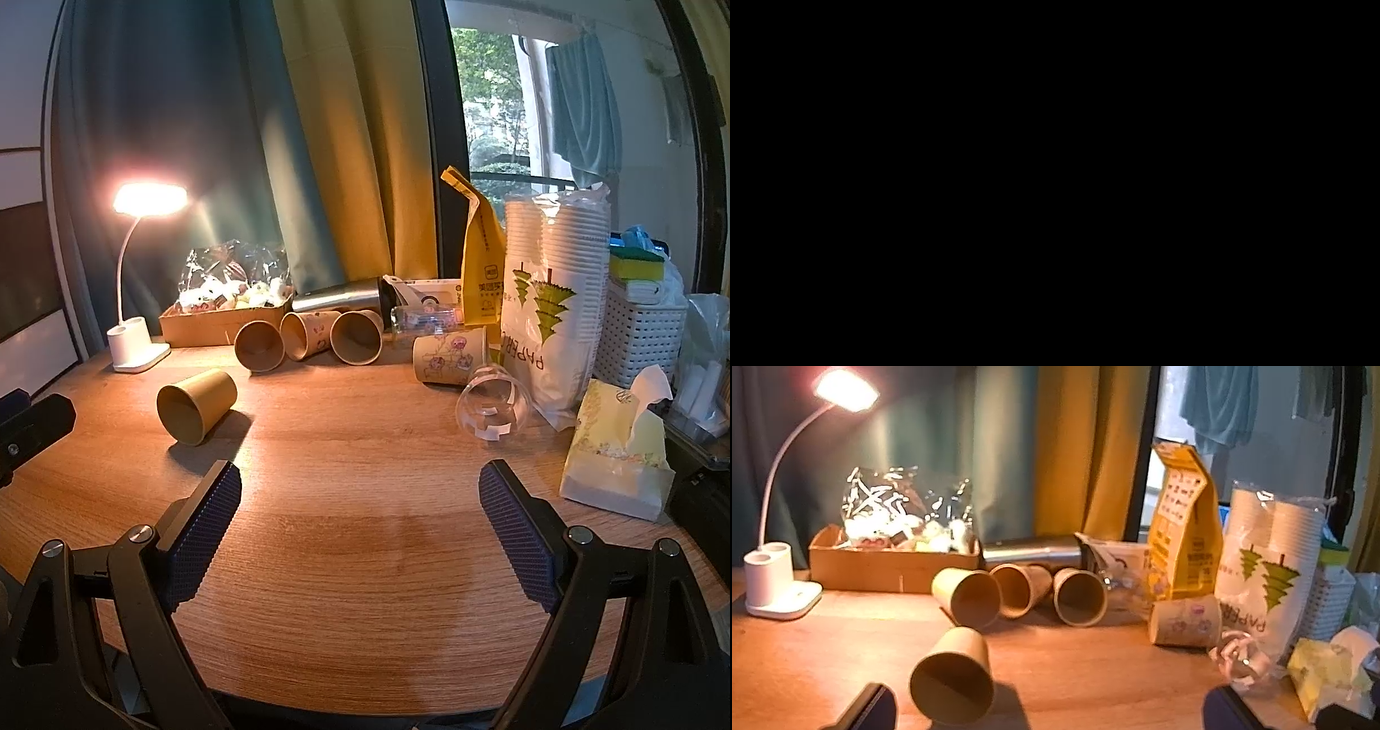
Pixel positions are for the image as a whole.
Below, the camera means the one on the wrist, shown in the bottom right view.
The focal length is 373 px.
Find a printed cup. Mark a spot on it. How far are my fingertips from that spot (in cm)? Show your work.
Where the fingertips would meet: at (1044, 682), depth ~ 13.1 cm
Printed cup: at (1184, 622), depth ~ 43.4 cm
Forward = object depth - fingertip depth = 43.4 - 13.1 = 30.3 cm
Right of the fingertips ~ 17.1 cm
Down from the fingertips ~ 1.0 cm
Distance = sqrt(forward**2 + right**2 + down**2) = sqrt(30.3**2 + 17.1**2 + 1.0**2) = 34.8 cm
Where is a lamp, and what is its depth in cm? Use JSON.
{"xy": [783, 581], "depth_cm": 41.6}
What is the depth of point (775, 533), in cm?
48.4
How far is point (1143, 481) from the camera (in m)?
0.683
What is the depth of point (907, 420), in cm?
52.7
